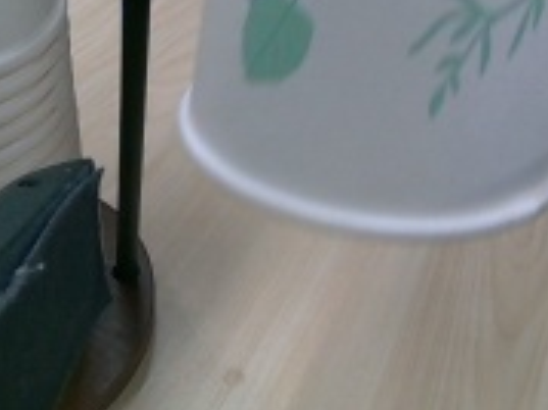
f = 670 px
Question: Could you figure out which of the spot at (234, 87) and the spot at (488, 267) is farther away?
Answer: the spot at (488, 267)

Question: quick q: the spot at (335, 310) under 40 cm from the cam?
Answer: yes

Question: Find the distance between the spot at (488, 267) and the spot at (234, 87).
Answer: 19.9 cm

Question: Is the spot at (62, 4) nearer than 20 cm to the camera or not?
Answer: yes

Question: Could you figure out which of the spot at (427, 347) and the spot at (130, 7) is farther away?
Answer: the spot at (427, 347)

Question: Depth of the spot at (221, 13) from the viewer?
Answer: 9.2 cm

